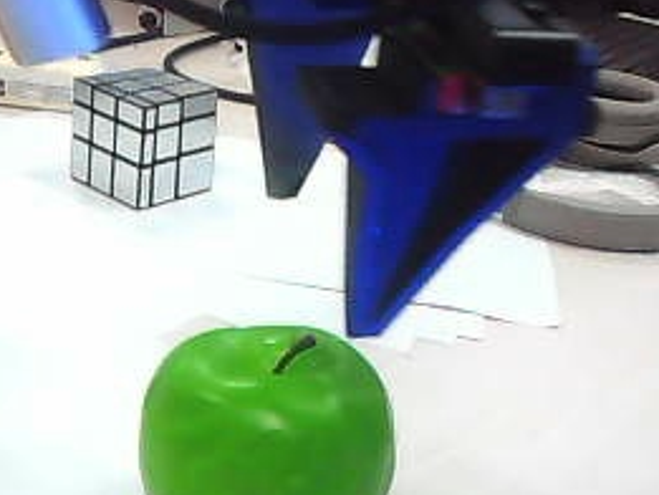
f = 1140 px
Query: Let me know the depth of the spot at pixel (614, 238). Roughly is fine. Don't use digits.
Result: sixty-six centimetres
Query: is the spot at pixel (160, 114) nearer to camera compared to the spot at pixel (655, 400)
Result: no
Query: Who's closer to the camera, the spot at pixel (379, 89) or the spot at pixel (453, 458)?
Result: the spot at pixel (379, 89)
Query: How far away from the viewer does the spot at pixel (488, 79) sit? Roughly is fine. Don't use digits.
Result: twenty-four centimetres
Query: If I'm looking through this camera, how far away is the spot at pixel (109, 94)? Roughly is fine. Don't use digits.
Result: sixty-two centimetres
